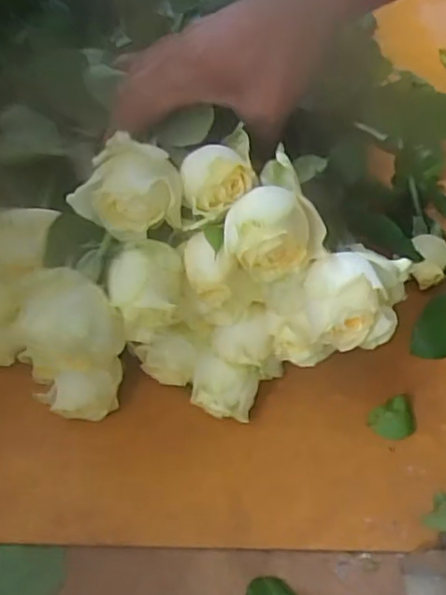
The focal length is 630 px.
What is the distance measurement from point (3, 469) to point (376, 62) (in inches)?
14.49

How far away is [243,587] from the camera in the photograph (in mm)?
360

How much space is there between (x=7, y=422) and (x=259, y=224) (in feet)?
0.753

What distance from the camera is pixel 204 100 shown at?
0.379 meters

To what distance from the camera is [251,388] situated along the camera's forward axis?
16.10 inches

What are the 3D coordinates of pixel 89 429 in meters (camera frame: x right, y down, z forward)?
(-0.089, 0.088, 0.422)

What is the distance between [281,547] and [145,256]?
191mm

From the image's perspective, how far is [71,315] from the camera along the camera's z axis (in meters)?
0.332

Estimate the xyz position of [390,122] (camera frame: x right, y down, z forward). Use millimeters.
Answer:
(123, -128, 454)

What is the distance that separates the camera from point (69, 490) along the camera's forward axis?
1.306 feet

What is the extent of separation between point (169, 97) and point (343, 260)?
5.79 inches

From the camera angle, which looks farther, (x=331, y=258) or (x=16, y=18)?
(x=16, y=18)

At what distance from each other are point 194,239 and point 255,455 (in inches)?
5.88

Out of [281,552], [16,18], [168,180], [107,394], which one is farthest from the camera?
[16,18]

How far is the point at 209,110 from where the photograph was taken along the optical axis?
14.97 inches

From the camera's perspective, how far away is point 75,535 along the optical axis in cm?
38.2

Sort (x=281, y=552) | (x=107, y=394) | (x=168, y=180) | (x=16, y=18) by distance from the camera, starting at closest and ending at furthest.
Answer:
(x=168, y=180) < (x=281, y=552) < (x=107, y=394) < (x=16, y=18)

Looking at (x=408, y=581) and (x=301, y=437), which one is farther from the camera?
(x=301, y=437)

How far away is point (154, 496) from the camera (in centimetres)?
39.2

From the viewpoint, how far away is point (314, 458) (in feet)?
1.320

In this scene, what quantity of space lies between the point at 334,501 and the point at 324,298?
0.138 metres

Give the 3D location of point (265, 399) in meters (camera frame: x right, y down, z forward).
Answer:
(0.029, 0.071, 0.431)
